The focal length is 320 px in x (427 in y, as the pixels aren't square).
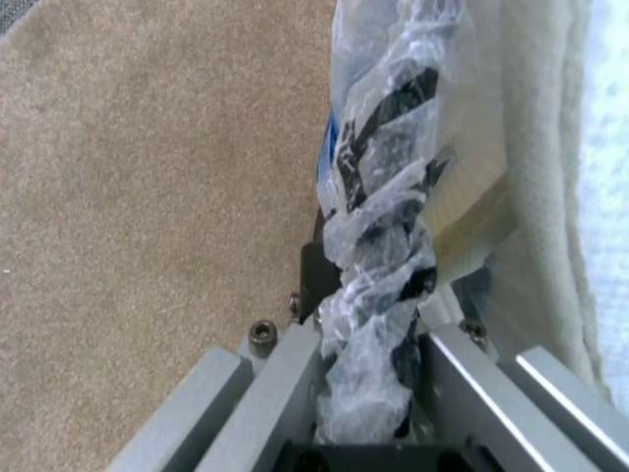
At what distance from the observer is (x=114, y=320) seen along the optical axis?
1.047ft

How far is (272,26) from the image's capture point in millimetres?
379

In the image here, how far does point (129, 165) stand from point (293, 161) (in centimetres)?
17.6

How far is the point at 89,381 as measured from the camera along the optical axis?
0.309 m

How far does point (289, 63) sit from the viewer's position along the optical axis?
376 millimetres

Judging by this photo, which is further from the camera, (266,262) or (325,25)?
(325,25)

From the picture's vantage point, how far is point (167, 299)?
32.7 cm

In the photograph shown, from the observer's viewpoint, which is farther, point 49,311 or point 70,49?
point 70,49

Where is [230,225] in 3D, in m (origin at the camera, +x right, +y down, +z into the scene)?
(-0.089, -0.010, 0.344)

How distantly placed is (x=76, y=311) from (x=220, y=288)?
0.142 m

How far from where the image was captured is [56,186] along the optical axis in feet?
1.081

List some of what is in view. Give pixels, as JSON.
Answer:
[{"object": "slipper", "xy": [557, 196]}]

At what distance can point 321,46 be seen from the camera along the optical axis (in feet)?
1.256

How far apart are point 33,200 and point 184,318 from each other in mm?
182

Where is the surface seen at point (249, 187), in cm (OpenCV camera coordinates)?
(-7.0, -4.2, 35.2)

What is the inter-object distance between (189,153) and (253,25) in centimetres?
13.9

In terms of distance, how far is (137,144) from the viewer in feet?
1.128

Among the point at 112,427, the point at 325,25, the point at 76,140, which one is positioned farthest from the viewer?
the point at 325,25
